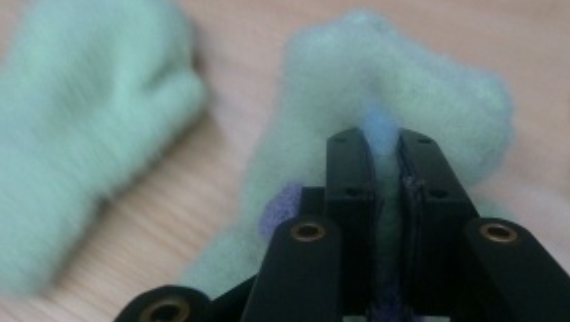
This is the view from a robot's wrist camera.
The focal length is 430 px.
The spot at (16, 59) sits 0.168 m from the camera.
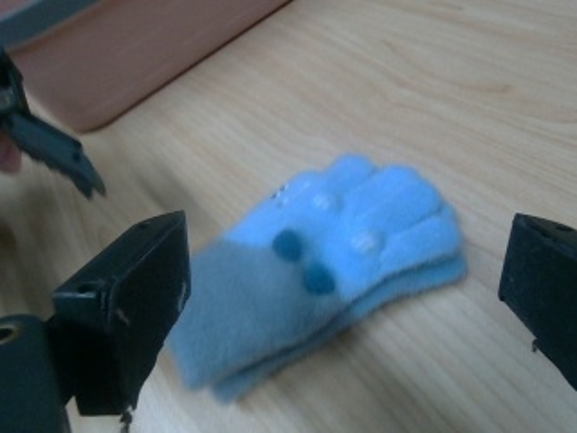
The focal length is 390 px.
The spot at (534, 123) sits 0.202 m from the camera.
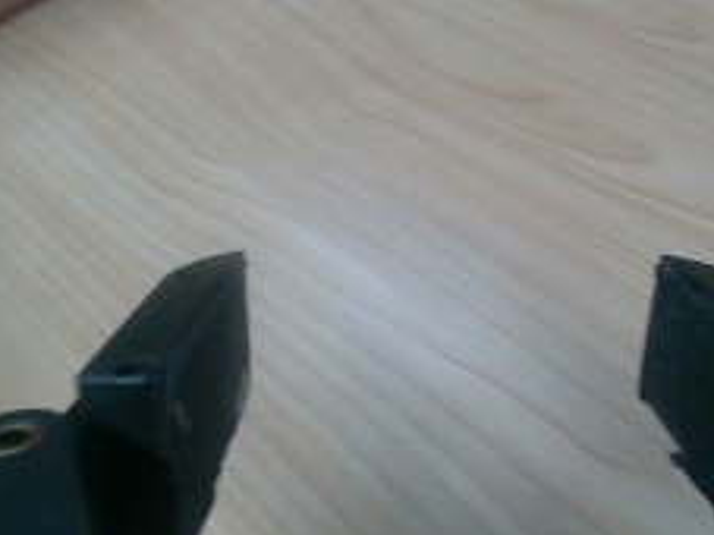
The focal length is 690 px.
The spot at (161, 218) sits 0.225 m from the camera.
